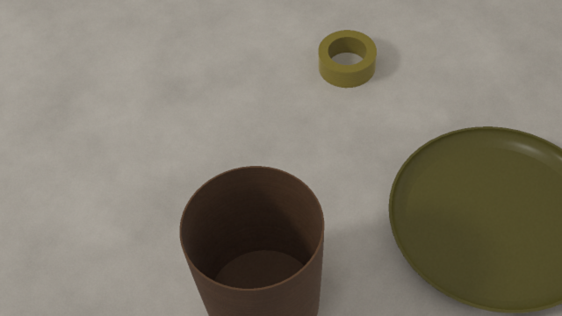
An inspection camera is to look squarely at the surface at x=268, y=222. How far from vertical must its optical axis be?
87 deg
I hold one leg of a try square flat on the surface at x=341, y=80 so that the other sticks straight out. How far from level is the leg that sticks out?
0 deg
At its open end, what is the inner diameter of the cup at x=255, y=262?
3.3 in
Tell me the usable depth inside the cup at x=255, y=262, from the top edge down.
3.8 in
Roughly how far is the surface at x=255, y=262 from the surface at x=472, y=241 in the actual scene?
6.1 in
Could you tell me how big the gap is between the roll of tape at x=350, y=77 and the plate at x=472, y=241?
3.3 in
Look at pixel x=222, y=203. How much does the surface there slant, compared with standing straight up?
2 deg
